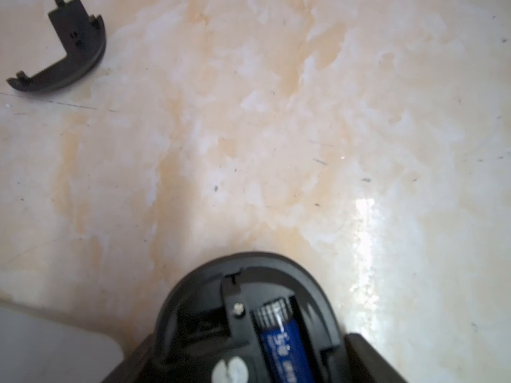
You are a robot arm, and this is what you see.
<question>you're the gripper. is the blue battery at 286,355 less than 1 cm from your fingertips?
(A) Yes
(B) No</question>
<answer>(B)</answer>
